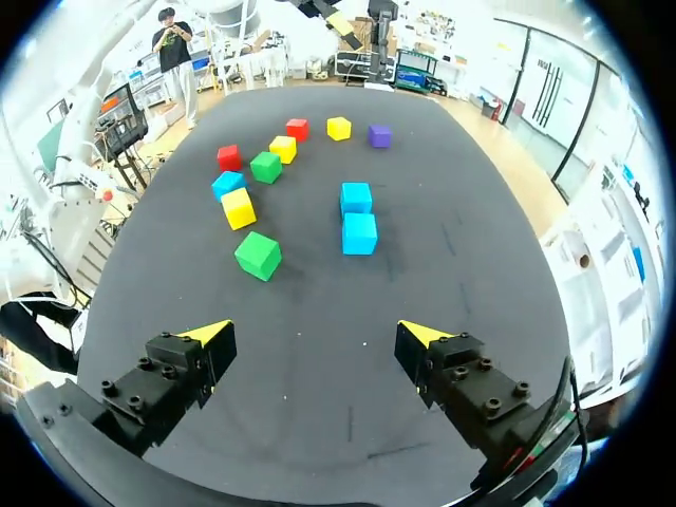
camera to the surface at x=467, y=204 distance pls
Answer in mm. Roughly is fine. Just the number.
276

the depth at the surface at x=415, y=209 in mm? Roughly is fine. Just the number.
265

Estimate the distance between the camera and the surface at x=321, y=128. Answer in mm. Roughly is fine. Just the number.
381

